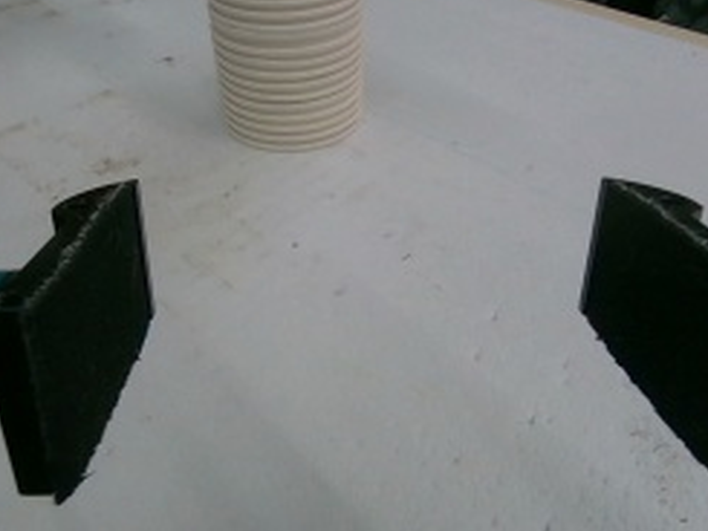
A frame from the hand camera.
camera-to-spot at pixel <666, 12> distance:
1.55 m
nearer to lens (the spot at pixel <486, 431> / the spot at pixel <287, 220>):
the spot at pixel <486, 431>
sensor-to-spot at pixel <458, 27> distance:
0.41 m
the spot at pixel <507, 431> distance to camera:
0.19 m
